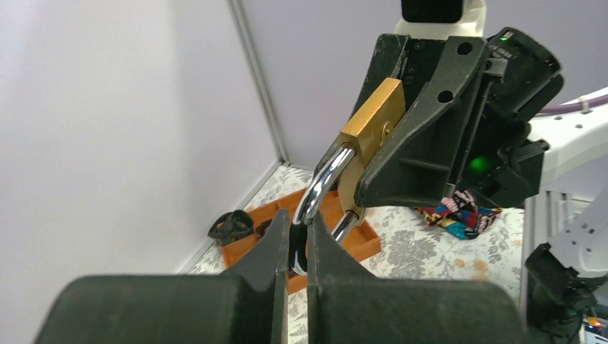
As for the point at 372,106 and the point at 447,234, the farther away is the point at 447,234.
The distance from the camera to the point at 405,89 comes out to 19.7 cm.
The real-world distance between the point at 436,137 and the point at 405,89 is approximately 4.3 cm.
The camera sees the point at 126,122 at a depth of 63.5 cm.
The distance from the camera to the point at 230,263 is 73.7 cm.
